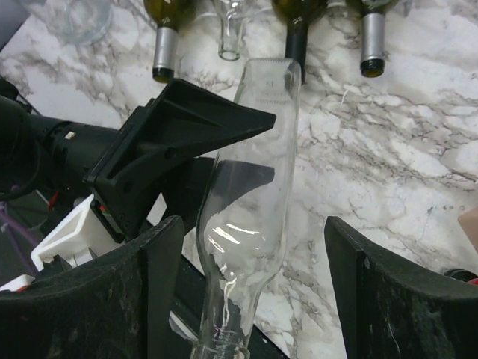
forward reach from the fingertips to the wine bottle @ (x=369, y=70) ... 264 millimeters
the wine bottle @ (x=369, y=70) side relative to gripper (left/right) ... Right
